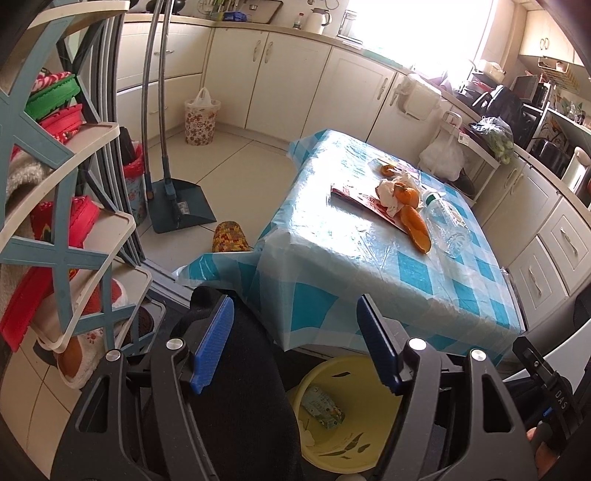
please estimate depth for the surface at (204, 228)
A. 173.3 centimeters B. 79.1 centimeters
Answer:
B. 79.1 centimeters
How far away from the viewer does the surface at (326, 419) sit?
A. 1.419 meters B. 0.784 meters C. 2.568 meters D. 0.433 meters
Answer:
D. 0.433 meters
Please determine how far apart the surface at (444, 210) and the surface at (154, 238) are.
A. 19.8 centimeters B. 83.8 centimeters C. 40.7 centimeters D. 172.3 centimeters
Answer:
B. 83.8 centimeters
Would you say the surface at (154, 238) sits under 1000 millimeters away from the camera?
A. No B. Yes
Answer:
B. Yes
